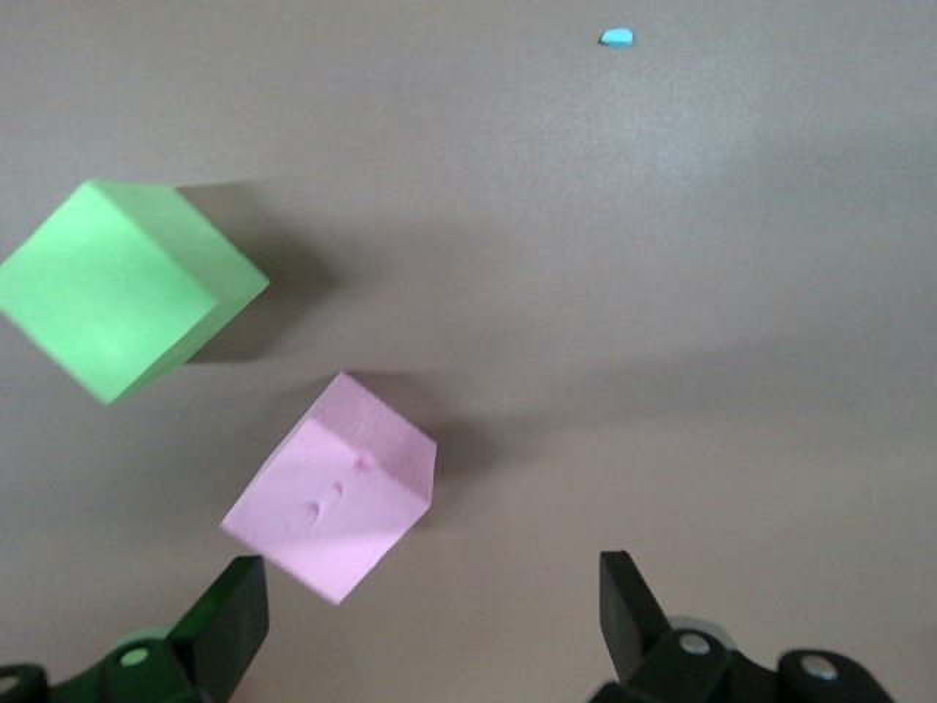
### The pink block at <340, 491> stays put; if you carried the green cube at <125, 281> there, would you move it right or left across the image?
right

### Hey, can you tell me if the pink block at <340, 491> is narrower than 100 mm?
Yep

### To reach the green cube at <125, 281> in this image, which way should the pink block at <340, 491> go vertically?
up

